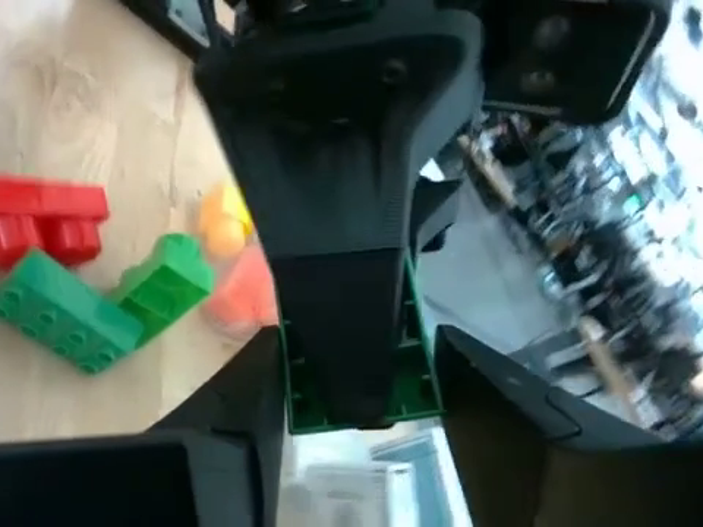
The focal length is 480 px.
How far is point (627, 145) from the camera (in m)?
4.610
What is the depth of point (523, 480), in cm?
7.1
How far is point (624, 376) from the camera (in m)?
2.281
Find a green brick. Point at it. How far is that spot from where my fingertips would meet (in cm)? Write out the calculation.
Where the fingertips would meet: at (365, 347), depth ≈ 10.9 cm
Green brick: at (44, 300), depth ≈ 21.2 cm
Ahead = object depth - fingertip depth = 21.2 - 10.9 = 10.3 cm
Right of the fingertips ≈ -13.4 cm
Down from the fingertips ≈ -0.3 cm
Straight-line distance = sqrt(ahead^2 + right^2 + down^2) = sqrt(10.3^2 + (-13.4)^2 + (-0.3)^2) = 16.9 cm
